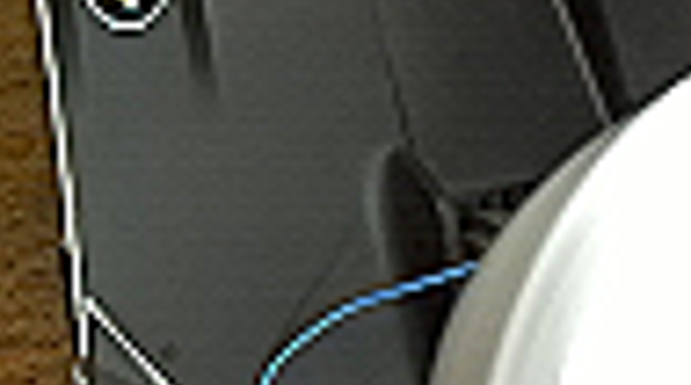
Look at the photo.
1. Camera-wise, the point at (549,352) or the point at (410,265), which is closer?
the point at (549,352)
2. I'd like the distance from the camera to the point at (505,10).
549 mm
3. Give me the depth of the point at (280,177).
431 mm
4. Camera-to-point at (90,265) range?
397 mm
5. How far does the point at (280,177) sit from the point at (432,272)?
114 mm
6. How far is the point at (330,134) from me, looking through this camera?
444 mm
